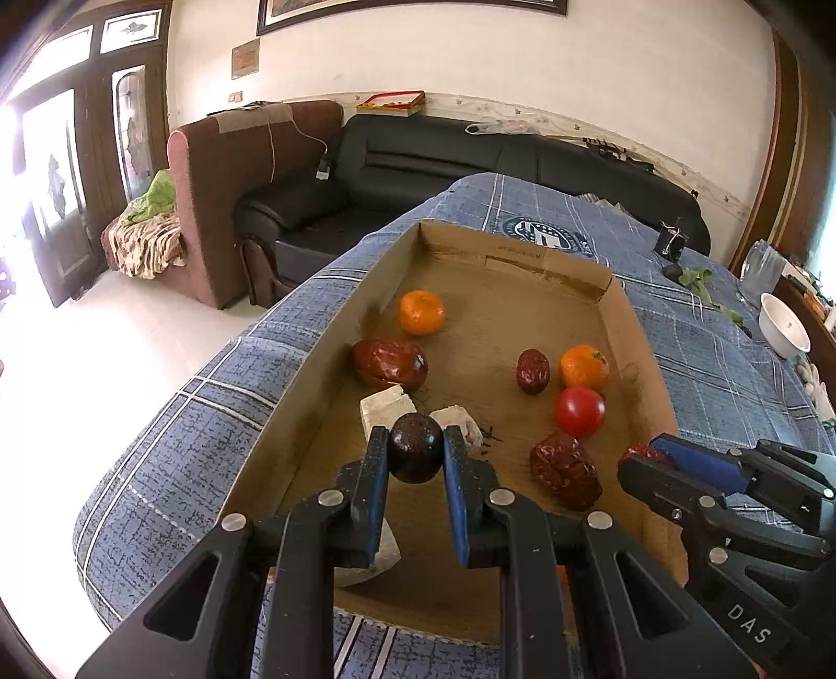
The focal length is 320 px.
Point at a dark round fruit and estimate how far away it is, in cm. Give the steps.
Pixel: (416, 457)
Opposite edges: (415, 412), (415, 484)
Apparent size = 484 − 412 = 72 px
Actual size ≈ 2.6 cm
Depth = focal length × actual size ÷ apparent size = 320 × 2.6 ÷ 72 = 11.6 cm
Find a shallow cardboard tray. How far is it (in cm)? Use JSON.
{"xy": [622, 324], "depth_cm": 23.0}
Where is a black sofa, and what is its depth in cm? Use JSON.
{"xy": [471, 157], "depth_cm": 117.3}
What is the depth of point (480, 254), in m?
0.292
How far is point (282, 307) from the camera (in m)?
0.228
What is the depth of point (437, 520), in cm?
13.0
